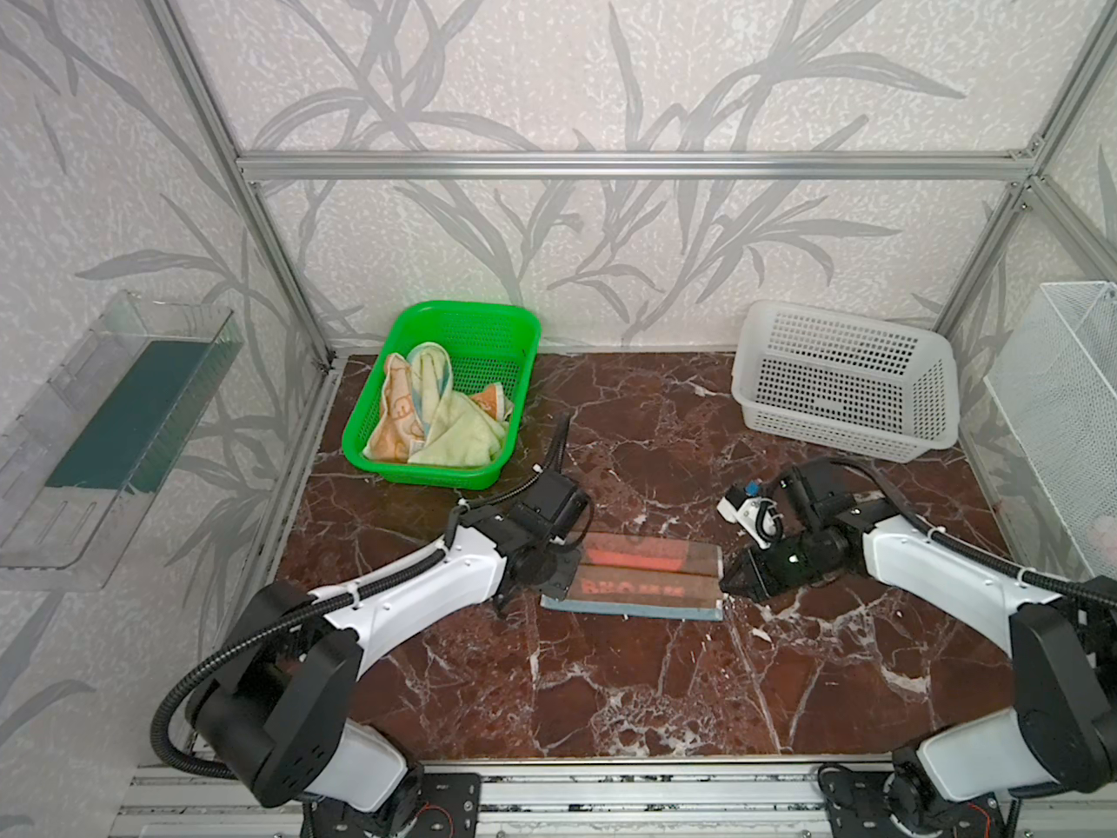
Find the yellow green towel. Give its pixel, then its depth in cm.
(458, 430), 103.8 cm
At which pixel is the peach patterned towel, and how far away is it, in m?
(398, 431), 1.034 m
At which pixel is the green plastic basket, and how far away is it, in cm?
(442, 402), 106.6 cm
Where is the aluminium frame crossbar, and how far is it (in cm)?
(594, 164), 96.7 cm
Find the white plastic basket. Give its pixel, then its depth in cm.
(886, 389), 117.5 cm
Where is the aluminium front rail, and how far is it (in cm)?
(517, 807), 76.6 cm
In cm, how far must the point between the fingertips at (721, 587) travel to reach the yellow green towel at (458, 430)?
47.7
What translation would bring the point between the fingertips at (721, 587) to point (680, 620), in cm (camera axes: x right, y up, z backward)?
-5.2, -5.7, -3.5
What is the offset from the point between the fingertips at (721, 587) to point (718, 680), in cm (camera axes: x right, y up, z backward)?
-0.8, -11.9, 1.7
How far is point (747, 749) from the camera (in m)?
0.797
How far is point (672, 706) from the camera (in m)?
0.830
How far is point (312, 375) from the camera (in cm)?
126.2
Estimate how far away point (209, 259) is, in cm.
93.8
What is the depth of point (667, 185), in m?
1.021
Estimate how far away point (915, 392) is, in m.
1.148
